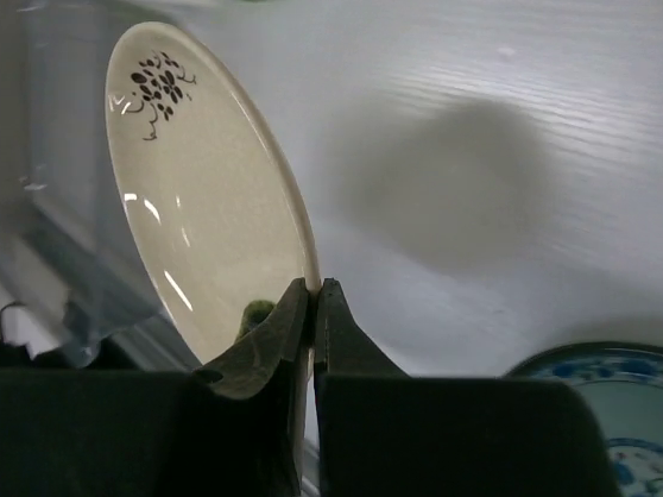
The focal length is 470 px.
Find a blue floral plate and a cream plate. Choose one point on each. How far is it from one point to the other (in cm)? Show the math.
Blue floral plate: pixel (645, 392), depth ≈ 19.2 cm
Cream plate: pixel (209, 192), depth ≈ 19.6 cm
Difference in the image plane ≈ 20.1 cm
Depth difference = 19.6 - 19.2 = 0.4 cm
Distance = sqrt(difference in the image plane^2 + depth difference^2) = sqrt(20.1^2 + 0.4^2) = 20.1 cm
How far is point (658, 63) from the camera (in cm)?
17.9
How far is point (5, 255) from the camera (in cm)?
54.3
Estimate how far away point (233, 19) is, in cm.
33.7
